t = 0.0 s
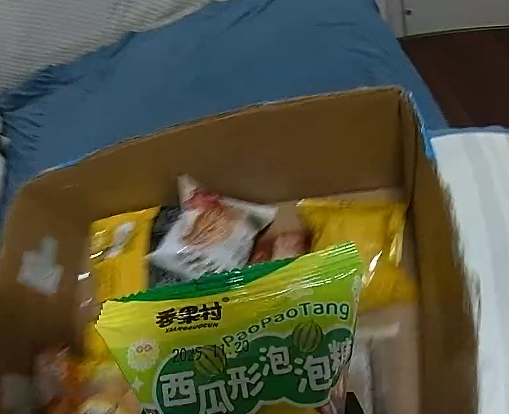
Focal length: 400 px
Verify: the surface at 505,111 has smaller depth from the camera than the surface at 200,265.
no
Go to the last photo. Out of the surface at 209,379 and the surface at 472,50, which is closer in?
That's the surface at 209,379.
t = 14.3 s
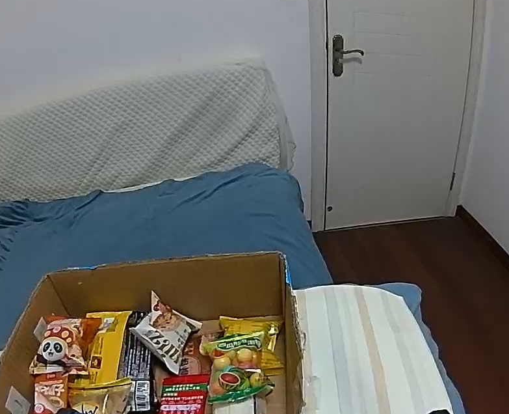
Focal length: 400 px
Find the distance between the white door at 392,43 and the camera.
The white door at 392,43 sits about 1.69 meters away.
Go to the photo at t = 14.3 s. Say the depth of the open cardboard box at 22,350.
Around 0.42 meters.
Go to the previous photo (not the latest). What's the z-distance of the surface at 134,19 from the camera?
1.37 meters or so.
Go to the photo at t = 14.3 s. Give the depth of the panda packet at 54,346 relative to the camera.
About 0.43 meters.
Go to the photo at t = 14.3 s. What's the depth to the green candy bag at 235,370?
0.40 meters from the camera.
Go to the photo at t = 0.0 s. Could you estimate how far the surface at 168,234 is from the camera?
That's 0.30 meters.
